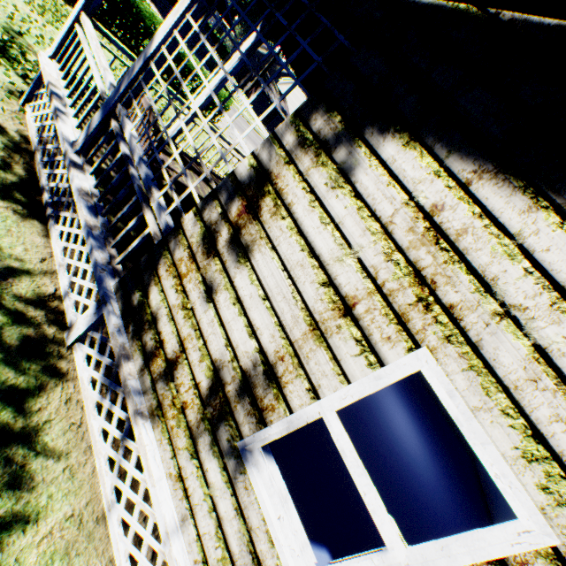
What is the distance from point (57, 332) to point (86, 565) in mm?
2431

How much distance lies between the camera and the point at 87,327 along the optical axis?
340 centimetres

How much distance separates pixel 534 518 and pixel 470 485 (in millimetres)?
15290

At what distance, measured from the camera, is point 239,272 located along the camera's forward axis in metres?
2.44

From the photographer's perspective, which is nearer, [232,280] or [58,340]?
[232,280]

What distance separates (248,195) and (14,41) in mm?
8038

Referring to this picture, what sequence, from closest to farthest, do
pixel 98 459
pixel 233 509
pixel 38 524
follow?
pixel 233 509, pixel 38 524, pixel 98 459

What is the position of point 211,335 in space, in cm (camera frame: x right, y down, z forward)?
(-63, 46, 250)

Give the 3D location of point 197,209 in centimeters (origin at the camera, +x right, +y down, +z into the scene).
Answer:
(-84, -72, 278)

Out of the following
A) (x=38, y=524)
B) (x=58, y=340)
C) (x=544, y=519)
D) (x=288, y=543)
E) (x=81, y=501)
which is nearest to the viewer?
(x=544, y=519)

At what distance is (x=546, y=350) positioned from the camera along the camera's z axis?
1.46 meters

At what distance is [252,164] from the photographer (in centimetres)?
253

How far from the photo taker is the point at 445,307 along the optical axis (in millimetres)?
1695

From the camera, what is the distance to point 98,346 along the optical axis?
134 inches

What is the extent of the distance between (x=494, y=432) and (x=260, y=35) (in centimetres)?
370

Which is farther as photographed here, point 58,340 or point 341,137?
point 58,340

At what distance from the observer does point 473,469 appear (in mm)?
15352

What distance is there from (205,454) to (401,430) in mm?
8797

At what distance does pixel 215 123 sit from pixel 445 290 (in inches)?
758

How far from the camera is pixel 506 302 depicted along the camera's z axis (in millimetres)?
1562

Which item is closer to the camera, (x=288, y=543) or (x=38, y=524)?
(x=288, y=543)

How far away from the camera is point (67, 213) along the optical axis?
4.13 meters

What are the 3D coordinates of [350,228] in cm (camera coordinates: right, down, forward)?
(49, -39, 203)
